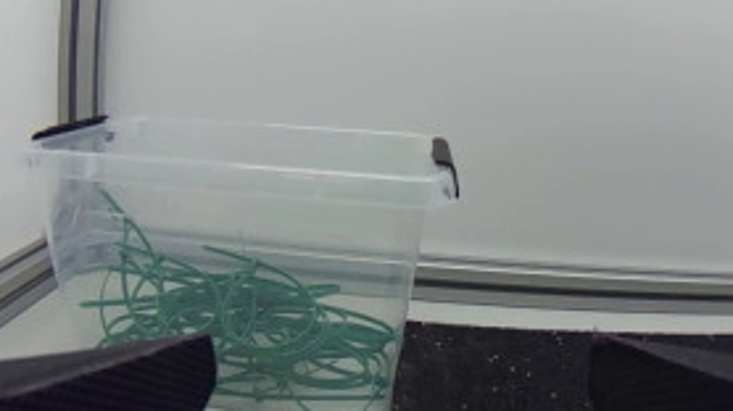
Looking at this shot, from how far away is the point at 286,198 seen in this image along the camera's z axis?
31.8 cm

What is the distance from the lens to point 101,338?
383 mm

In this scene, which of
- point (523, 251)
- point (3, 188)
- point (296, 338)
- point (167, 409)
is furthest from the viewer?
point (523, 251)

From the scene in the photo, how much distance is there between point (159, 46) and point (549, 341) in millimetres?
498

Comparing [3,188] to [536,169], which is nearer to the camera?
[3,188]

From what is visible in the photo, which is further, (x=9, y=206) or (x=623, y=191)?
(x=623, y=191)

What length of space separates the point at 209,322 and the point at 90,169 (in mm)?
119

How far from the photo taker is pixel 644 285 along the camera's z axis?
586mm

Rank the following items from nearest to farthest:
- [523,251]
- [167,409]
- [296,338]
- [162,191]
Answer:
[167,409]
[162,191]
[296,338]
[523,251]

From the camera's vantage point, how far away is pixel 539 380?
42.5 centimetres

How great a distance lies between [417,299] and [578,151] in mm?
229

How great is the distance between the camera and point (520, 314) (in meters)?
0.576

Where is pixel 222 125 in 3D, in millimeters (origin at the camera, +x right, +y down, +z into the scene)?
(-123, -68, 497)

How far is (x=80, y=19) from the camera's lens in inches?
22.59

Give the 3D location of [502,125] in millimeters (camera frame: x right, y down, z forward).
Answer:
(140, -83, 601)

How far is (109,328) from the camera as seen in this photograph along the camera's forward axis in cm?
37.9

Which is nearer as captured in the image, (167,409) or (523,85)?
(167,409)

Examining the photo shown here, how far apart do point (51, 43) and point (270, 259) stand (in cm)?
41.4

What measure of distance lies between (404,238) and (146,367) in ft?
0.810

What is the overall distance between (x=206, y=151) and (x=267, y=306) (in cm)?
20.2

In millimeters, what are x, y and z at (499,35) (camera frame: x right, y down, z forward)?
(134, -172, 578)

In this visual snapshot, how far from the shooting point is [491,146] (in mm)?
608

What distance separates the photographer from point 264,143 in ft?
1.630
